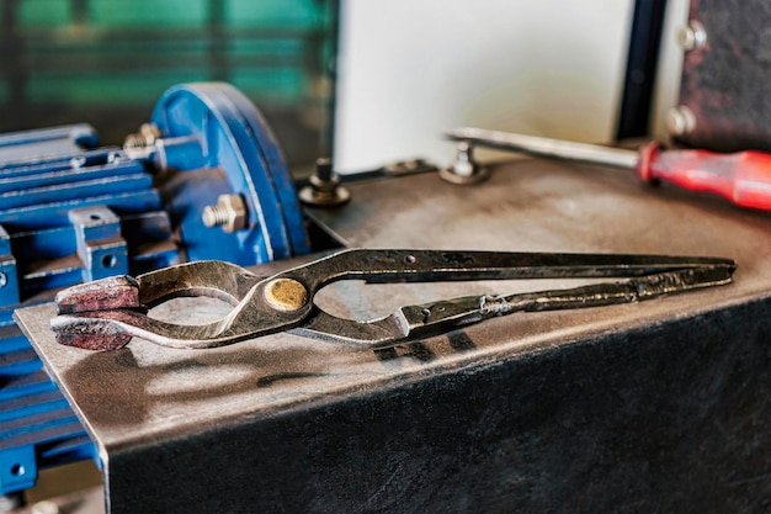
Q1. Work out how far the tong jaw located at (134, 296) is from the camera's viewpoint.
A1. about 82.3 cm

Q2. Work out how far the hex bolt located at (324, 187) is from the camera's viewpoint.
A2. about 108.1 cm

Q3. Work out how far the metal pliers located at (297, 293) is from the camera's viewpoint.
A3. about 84.6 cm

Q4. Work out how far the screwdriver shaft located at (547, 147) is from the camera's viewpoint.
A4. about 116.9 cm

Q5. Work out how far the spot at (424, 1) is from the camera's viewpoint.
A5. about 152.2 cm

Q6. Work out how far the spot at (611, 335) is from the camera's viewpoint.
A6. about 90.0 cm

